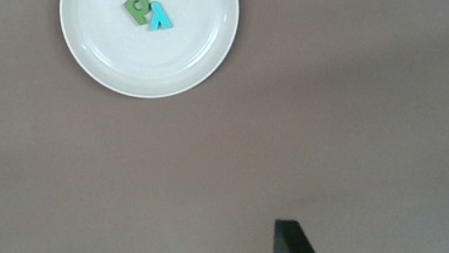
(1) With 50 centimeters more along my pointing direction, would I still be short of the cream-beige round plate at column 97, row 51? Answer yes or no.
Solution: no
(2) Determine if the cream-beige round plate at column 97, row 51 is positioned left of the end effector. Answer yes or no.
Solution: yes
